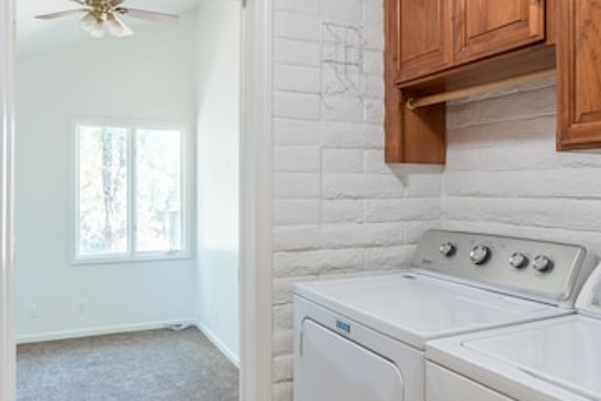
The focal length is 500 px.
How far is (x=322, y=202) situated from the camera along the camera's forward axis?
205cm

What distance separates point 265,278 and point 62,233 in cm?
332

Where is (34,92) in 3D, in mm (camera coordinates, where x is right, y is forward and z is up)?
(-2313, 4496, 947)

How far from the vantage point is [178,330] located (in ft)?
15.7

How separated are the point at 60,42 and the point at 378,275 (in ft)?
12.5

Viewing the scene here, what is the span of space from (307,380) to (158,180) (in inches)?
144

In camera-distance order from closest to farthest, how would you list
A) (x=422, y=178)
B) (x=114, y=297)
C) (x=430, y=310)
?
(x=430, y=310)
(x=422, y=178)
(x=114, y=297)

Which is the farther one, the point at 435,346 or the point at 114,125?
the point at 114,125

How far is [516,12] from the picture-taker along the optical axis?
1.48m

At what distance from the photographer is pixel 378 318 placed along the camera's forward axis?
134 centimetres

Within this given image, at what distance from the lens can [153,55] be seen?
4844 millimetres

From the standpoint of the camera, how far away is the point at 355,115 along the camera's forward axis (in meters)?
2.10

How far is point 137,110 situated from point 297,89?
10.7 feet

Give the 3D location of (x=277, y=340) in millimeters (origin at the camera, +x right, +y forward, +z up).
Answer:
(-87, 1991, -550)

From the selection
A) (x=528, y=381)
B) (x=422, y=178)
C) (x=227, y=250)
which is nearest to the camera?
(x=528, y=381)

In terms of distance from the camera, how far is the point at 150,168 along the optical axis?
498cm

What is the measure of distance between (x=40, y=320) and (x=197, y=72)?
2646 mm

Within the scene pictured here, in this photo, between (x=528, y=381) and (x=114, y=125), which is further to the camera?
(x=114, y=125)

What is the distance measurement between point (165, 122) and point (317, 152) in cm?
326

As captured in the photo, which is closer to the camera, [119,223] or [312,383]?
[312,383]

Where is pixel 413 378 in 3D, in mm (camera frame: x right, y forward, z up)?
(271, 1186, -423)

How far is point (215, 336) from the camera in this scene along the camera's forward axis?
433 centimetres

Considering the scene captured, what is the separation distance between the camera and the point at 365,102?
6.93 ft
